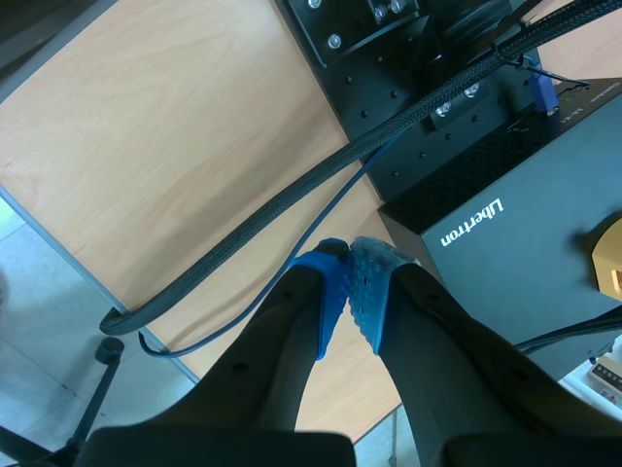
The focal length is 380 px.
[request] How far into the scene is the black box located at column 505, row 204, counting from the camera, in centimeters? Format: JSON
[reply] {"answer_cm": 29.8}
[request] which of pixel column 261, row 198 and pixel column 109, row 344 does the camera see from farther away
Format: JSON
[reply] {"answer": "pixel column 109, row 344"}
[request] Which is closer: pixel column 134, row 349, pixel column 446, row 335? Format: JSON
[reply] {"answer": "pixel column 446, row 335"}
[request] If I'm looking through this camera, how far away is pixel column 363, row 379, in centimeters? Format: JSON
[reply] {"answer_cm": 41.7}
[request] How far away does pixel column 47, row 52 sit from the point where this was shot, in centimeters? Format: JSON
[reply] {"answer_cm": 25.2}
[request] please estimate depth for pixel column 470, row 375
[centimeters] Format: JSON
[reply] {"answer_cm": 7.1}
